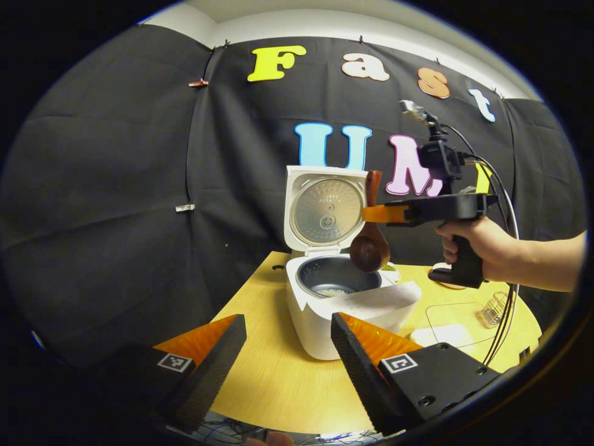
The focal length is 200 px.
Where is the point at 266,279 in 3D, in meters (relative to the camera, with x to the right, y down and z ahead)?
(-0.108, 0.232, 0.688)

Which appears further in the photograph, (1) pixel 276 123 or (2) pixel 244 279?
(2) pixel 244 279

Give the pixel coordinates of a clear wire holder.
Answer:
(492, 310)

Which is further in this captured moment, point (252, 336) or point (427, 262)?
point (427, 262)

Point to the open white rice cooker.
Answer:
(344,310)

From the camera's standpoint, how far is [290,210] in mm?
483

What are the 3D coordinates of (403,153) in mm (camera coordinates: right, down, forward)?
(468, -342, 725)

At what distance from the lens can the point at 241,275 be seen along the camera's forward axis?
105.0cm

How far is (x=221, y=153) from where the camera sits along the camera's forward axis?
837 millimetres

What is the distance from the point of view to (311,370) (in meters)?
0.29

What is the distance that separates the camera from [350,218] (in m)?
0.53

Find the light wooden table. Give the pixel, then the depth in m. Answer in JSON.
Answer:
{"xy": [273, 371], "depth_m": 0.286}

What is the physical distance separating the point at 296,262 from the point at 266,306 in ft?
0.57

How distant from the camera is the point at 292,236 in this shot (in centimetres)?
51.9

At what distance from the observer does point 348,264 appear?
53.9 cm

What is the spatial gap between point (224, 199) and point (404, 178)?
2.777ft

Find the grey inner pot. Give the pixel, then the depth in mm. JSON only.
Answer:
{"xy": [336, 277], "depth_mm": 562}

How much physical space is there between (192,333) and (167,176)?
0.85 metres

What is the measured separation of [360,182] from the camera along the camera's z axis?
471mm

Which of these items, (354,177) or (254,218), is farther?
(254,218)

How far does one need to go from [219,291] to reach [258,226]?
20.12 inches

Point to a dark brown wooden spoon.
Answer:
(370, 244)
